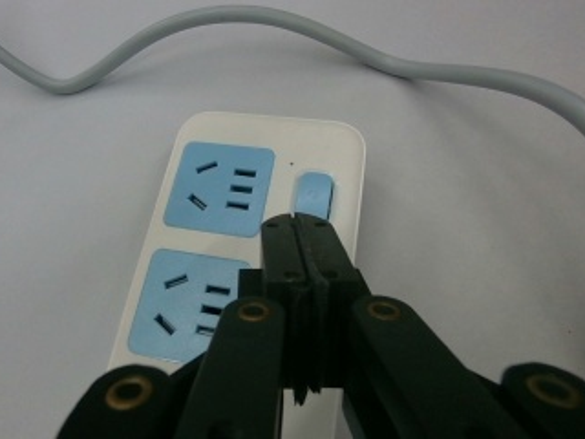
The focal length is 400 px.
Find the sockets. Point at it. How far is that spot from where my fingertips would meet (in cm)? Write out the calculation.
Where the fingertips would meet: pixel (295, 246), depth ~ 11.4 cm
Sockets: pixel (220, 189), depth ~ 14.0 cm
Forward = object depth - fingertip depth = 14.0 - 11.4 = 2.6 cm
Right of the fingertips ~ -2.4 cm
Down from the fingertips ~ -1.8 cm
Straight-line distance = sqrt(forward**2 + right**2 + down**2) = sqrt(2.6**2 + (-2.4)**2 + (-1.8)**2) = 4.0 cm
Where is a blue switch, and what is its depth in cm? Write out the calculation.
Pixel: (315, 192)
Opposite edges: (297, 191), (331, 197)
Size in pixels = sqrt((331 - 297)**2 + (197 - 191)**2) = 35 px
Actual size ~ 1.2 cm
Depth = focal length * actual size / size in pixels = 400 * 1.2 / 35 = 13.7 cm
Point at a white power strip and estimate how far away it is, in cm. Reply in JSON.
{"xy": [240, 240], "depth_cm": 13.2}
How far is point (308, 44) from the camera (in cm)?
20.0
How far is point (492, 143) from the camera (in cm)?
16.7
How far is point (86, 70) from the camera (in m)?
0.206
